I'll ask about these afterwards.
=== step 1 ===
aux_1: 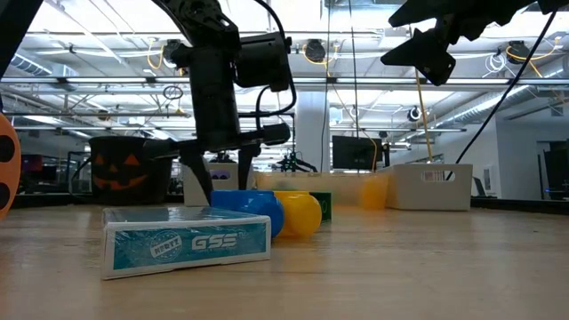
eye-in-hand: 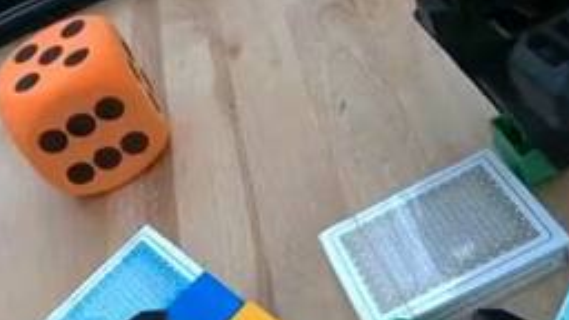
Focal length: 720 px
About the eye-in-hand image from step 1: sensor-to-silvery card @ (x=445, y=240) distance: 12 in
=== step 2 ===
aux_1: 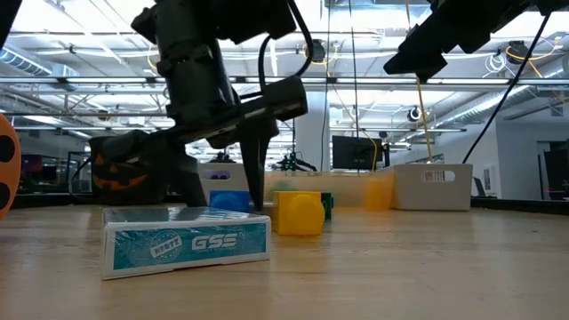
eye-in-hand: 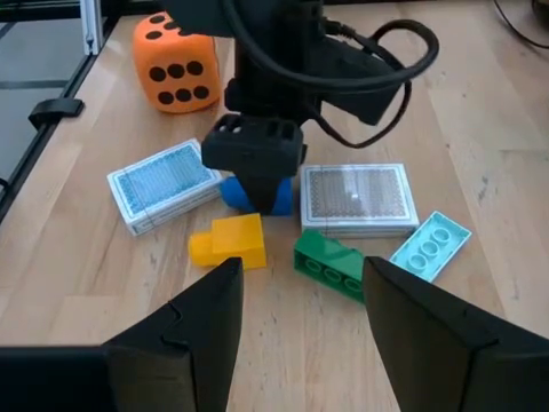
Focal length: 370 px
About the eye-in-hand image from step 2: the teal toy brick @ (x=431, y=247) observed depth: 11 in
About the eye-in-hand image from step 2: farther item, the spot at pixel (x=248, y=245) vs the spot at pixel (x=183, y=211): The spot at pixel (x=183, y=211)
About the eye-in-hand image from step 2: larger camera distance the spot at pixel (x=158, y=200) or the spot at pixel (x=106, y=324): The spot at pixel (x=158, y=200)
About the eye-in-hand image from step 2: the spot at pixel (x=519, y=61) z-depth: 17 in
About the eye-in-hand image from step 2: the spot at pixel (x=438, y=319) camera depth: 3 in
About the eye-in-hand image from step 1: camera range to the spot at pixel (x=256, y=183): 16 in
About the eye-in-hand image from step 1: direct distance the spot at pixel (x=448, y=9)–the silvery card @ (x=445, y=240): 4 in
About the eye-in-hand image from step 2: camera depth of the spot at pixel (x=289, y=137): 8 in
